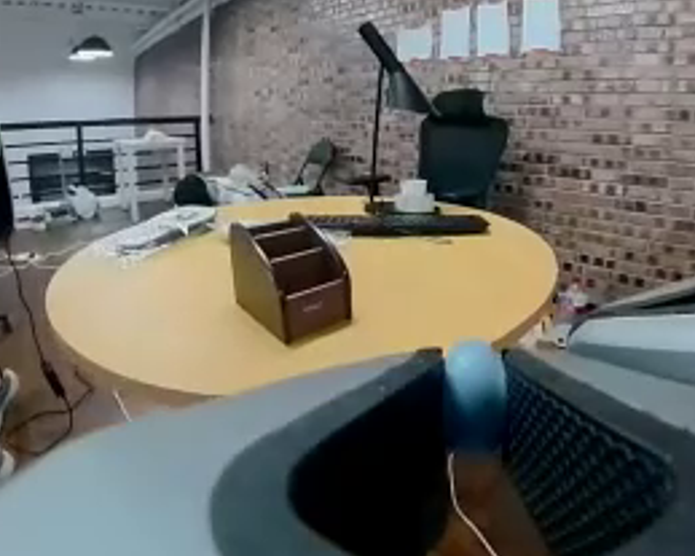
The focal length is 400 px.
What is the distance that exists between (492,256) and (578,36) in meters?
1.521

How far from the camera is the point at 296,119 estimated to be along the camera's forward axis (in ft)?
11.806

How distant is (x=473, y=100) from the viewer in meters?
1.686

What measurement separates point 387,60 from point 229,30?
4425 millimetres

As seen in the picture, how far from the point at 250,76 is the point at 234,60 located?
50.5cm

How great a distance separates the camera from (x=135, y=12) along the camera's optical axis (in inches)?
189.01

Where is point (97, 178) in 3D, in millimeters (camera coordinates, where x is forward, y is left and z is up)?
(4306, 2771, 923)

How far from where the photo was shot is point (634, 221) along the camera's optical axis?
5.158ft

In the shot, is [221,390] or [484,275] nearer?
[221,390]

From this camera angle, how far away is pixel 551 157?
1.806m

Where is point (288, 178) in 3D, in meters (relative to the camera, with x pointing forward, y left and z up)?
(3.932, 0.590, 0.931)

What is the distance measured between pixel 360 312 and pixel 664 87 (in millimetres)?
1697

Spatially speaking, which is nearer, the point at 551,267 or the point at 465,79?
the point at 551,267

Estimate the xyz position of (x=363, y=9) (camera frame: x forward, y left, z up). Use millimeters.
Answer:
(2594, -23, 1952)

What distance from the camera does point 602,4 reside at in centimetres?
132.3

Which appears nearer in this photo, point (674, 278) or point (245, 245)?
point (245, 245)

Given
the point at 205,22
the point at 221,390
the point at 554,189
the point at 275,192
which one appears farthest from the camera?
the point at 205,22

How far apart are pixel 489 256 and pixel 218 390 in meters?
0.545

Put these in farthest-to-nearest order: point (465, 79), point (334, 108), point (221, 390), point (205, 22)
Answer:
point (205, 22)
point (334, 108)
point (465, 79)
point (221, 390)

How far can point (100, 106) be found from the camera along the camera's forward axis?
16.671ft

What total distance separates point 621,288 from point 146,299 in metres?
1.951

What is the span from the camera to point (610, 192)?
5.316ft

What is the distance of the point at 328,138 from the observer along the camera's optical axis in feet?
10.738
